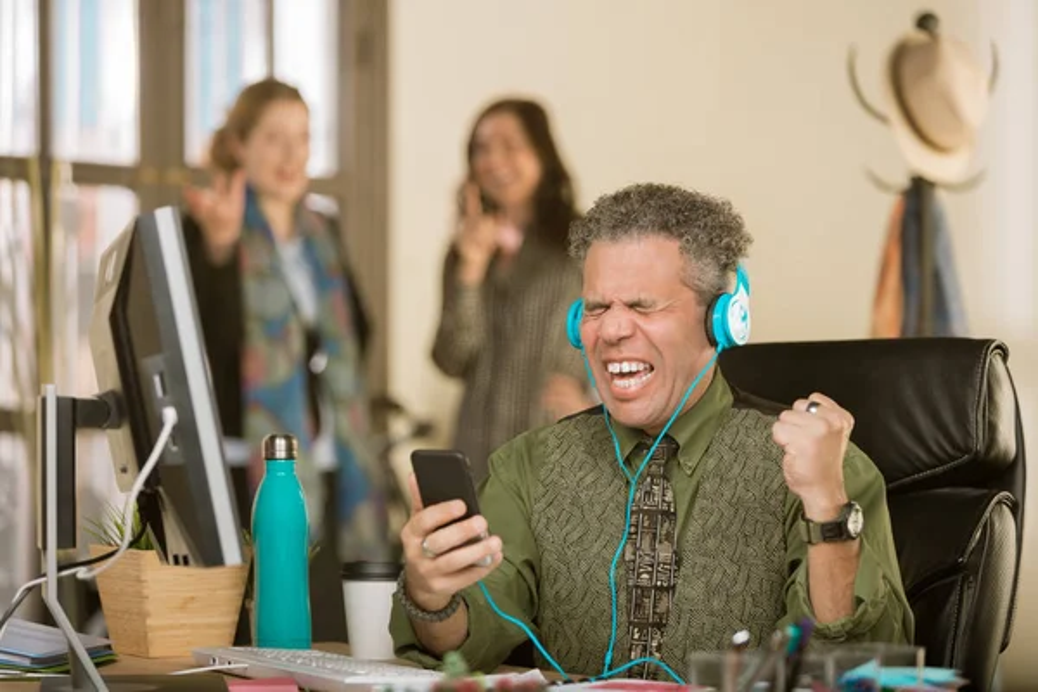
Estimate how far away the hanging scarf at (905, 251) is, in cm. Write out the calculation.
Opposite edges: (913, 183), (916, 335)
Actual size ≈ 34.1 cm
Size in the image = √((916 − 913)² + (335 − 183)²) = 152 px
Focal length ≈ 3320 px
Distance from the camera = focal length × actual size ÷ size in the image = 3320 × 34.1 ÷ 152 = 744.8 cm
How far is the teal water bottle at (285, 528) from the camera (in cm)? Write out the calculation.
Opposite edges: (279, 433), (282, 649)
Actual size ≈ 28.0 cm
Size in the image = √((282 − 279)² + (649 − 433)²) = 216 px
Distance from the camera = focal length × actual size ÷ size in the image = 3320 × 28.0 ÷ 216 = 430.4 cm
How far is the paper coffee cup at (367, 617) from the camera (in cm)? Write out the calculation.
Opposite edges: (370, 561), (370, 660)
Actual size ≈ 12.9 cm
Size in the image = 660 − 561 = 99 px
Distance from the camera = focal length × actual size ÷ size in the image = 3320 × 12.9 ÷ 99 = 432.6 cm
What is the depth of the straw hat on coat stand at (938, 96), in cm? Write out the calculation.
Opposite edges: (938, 31), (939, 184)
Actual size ≈ 34.4 cm
Size in the image = √((939 − 938)² + (184 − 31)²) = 153 px
Distance from the camera = focal length × actual size ÷ size in the image = 3320 × 34.4 ÷ 153 = 746.5 cm
